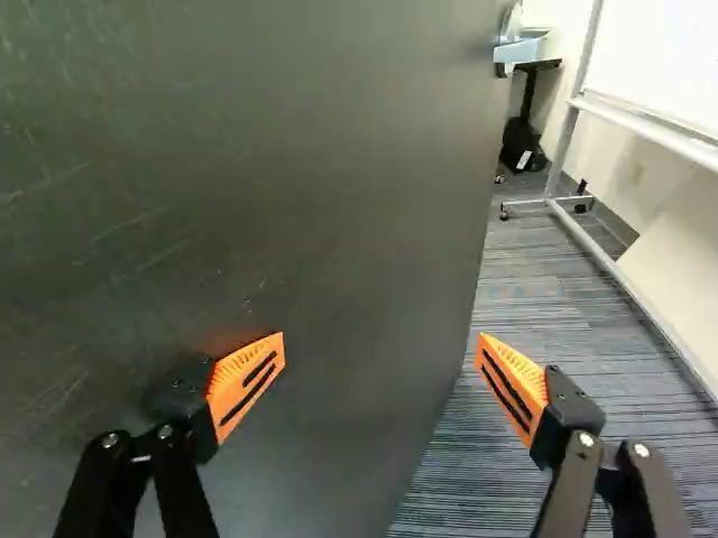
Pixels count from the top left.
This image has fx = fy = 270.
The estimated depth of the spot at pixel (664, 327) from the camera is 0.985m.
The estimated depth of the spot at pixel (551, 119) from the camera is 2.143m.
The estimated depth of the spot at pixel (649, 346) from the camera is 1.032m.
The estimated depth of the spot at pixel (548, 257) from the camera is 1.486m.
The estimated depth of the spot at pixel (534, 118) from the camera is 2.396m.
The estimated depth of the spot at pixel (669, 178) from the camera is 1.183m.
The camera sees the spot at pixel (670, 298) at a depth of 1.018m.
